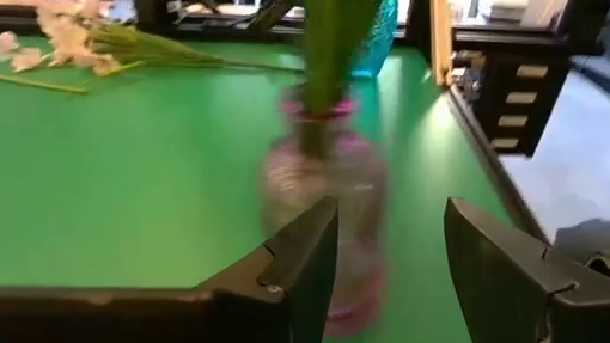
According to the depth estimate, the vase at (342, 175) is 143 millimeters from the camera.
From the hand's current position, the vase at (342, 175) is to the left.
